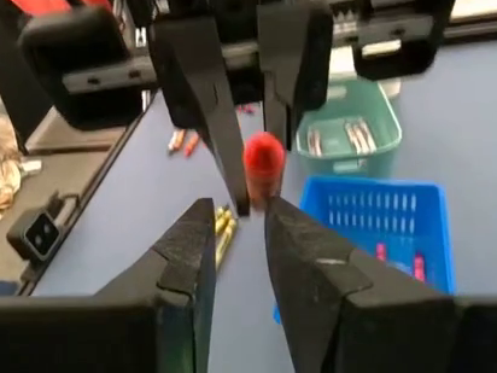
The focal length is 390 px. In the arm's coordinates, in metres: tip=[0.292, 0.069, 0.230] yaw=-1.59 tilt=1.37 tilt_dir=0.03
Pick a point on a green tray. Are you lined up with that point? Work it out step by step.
Green tray: at (356, 100)
Going straight down, the gripper lands: below the picture
Error right in the picture: about 0.153 m
Error up in the picture: about 0.376 m
Picture right, in the arm's axes = (cos(yaw), sin(yaw)) = (cos(-1.59), sin(-1.59)) = (-0.019, -1.000)
Picture up, in the arm's axes = (-sin(yaw), cos(yaw)) = (1.000, -0.019)
Move = error right * picture right + error up * picture up = 0.153 * (-0.019, -1.000) + 0.376 * (1.000, -0.019) = (0.373, -0.160) m
Goal = tip + move = (0.292, 0.069) + (0.373, -0.160) = (0.665, -0.091) m
Distance to move = sqrt(0.373^2 + (-0.160)^2) = 0.406 m
Lined up (within 0.02 m)? 0.406 >= 0.02, so no
